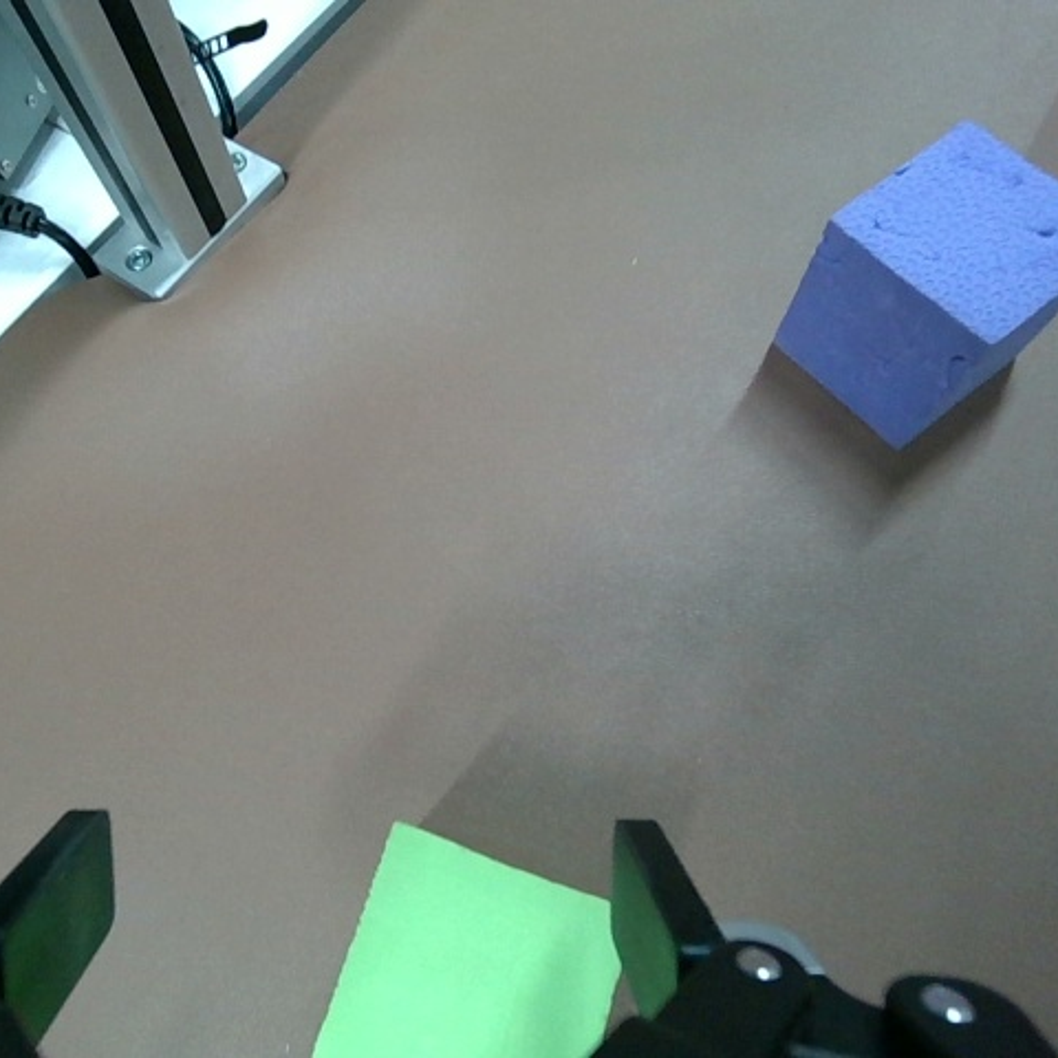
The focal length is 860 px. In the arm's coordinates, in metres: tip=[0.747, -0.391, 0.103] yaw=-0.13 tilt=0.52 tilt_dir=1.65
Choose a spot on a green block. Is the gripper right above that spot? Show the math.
Green block: at (477, 959)
Spot straight below the gripper: (396, 871)
Gap right in the picture ≈ 0.019 m
Gap up in the picture ≈ -0.019 m
Picture right, in the arm's axes = (cos(yaw), sin(yaw)) = (cos(-0.13), sin(-0.13)) = (0.992, -0.130)
Picture up, in the arm's axes = (-sin(yaw), cos(yaw)) = (0.130, 0.992)
Move = gap right × picture right + gap up × picture up = 0.019 × (0.992, -0.130) + (-0.019) × (0.130, 0.992) = (0.016, -0.021) m
Goal = tip + move = (0.747, -0.391) + (0.016, -0.021) = (0.763, -0.412) m
Length of the move = √(0.016² + (-0.021)²) = 0.026 m
Lined up (within 0.02 m)? 0.026 ≥ 0.02, so no
